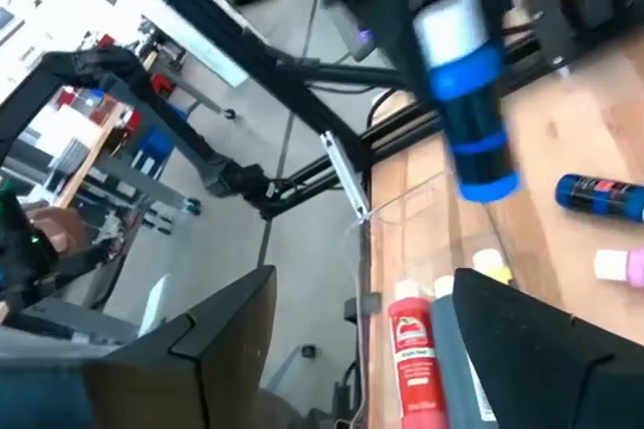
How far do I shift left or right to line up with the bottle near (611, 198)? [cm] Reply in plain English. The lateral offset of the bottle near (611, 198) from the gripper fingertips is 24.7 cm right.
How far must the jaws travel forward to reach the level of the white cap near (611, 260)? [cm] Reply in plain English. Projected onto the approach axis, the distance from the fingertips to the white cap near (611, 260) comes to 19.9 cm.
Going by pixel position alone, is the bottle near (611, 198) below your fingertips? No.
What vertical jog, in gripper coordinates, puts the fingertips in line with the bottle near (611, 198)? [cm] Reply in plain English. The gripper's vertical error to the bottle near (611, 198), expressed in its own frame, is 5.3 cm down.
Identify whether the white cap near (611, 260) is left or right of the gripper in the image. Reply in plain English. The white cap near (611, 260) lies to the gripper's right.
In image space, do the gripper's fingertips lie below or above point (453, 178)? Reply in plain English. The gripper's fingertips appear below point (453, 178) in the photo.
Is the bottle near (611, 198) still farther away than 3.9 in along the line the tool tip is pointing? yes
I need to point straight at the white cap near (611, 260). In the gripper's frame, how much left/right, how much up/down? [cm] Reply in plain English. To center the white cap near (611, 260) on the tool axis, the gripper moves 23.0 cm right and 9.5 cm down.
